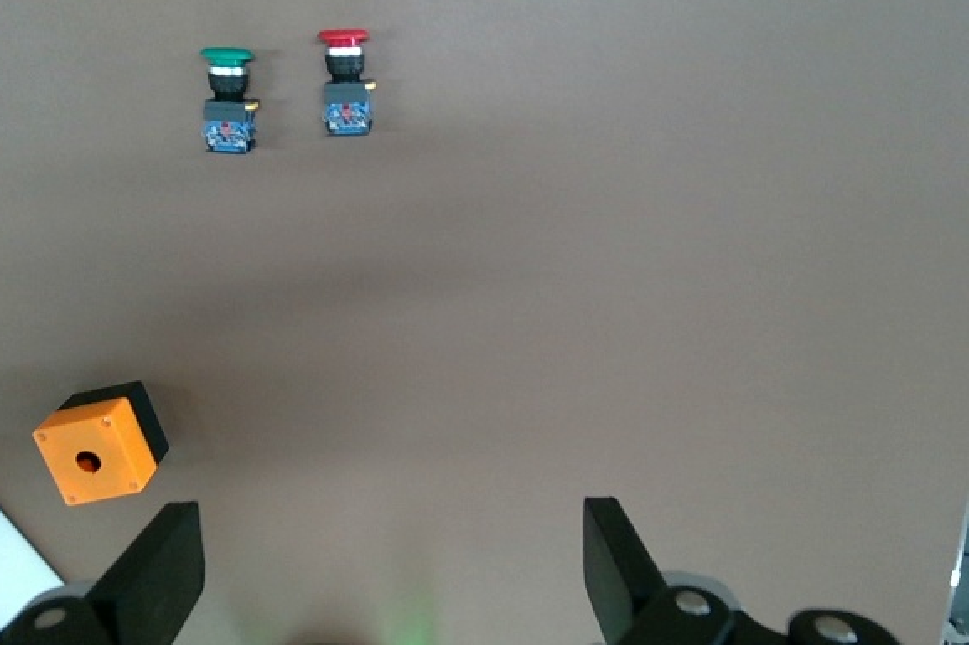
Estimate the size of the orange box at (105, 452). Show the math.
Real span ~ 10.1 cm
Edges: (81, 394), (123, 494)
Span in pixels = sqrt((123 - 81)**2 + (494 - 394)**2) = 108 px
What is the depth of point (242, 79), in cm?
49.7
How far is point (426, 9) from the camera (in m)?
0.502
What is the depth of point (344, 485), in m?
0.638
